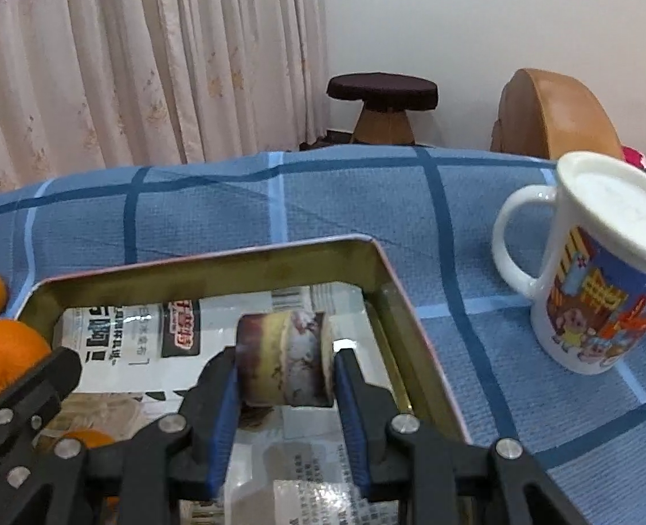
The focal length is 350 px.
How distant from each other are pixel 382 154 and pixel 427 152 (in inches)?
1.38

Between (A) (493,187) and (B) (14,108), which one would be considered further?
(B) (14,108)

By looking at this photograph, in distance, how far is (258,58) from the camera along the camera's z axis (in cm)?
165.8

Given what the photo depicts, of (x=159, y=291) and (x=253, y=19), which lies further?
(x=253, y=19)

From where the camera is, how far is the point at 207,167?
0.239 meters

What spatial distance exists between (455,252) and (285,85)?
1.984 meters

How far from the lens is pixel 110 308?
0.184 metres

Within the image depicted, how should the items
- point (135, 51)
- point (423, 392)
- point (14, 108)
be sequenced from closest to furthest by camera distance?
point (423, 392) < point (14, 108) < point (135, 51)

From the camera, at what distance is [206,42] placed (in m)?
1.273

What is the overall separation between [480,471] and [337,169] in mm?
194

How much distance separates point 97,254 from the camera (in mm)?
214

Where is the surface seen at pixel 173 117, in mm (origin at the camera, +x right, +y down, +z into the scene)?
(-595, -597, 1250)

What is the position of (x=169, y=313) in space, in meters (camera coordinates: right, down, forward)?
(-0.089, 0.030, 0.189)

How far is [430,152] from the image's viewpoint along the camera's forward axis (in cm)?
23.7

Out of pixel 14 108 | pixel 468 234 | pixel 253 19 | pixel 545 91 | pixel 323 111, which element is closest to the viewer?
pixel 468 234

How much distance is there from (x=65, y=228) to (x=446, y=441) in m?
0.275

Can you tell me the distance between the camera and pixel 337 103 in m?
2.324

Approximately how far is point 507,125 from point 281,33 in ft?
4.268

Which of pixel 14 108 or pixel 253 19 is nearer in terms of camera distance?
pixel 14 108

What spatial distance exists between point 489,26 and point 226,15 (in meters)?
1.534

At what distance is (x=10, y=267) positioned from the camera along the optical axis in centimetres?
21.4

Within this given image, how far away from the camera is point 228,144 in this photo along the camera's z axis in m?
1.623

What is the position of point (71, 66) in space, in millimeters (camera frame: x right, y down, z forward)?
(-784, -648, 781)
